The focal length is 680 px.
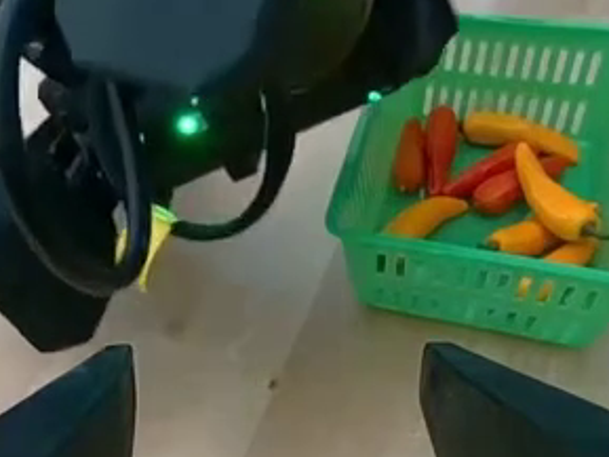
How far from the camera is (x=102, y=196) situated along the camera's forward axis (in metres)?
0.222

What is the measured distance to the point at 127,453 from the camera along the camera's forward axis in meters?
0.096

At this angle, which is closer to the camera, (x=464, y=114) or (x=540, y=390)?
(x=540, y=390)

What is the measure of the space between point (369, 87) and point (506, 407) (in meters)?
0.163

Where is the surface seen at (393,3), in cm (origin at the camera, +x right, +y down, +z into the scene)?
(2.6, -7.0, 22.1)

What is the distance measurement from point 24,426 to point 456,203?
265mm

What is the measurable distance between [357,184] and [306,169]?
82 mm

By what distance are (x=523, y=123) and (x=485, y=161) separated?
0.034m

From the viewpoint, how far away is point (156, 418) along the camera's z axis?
256 mm

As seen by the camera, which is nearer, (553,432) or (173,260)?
(553,432)

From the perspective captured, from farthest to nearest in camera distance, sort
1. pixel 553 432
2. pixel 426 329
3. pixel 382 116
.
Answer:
1. pixel 382 116
2. pixel 426 329
3. pixel 553 432

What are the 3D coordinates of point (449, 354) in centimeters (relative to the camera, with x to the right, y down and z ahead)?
(2.0, 1.8, 10.1)

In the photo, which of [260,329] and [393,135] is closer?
[260,329]

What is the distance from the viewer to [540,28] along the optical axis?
0.330 metres

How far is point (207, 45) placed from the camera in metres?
0.140

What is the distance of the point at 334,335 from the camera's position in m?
0.282

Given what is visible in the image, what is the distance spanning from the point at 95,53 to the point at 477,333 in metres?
0.193

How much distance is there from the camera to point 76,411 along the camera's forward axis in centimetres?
7.7

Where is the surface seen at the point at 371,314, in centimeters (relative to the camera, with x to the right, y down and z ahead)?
(2.7, 3.6, 28.9)

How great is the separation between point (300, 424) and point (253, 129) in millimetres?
111

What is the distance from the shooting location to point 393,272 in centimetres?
25.9

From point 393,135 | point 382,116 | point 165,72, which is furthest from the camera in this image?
point 393,135

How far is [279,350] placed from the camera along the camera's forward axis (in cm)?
27.7
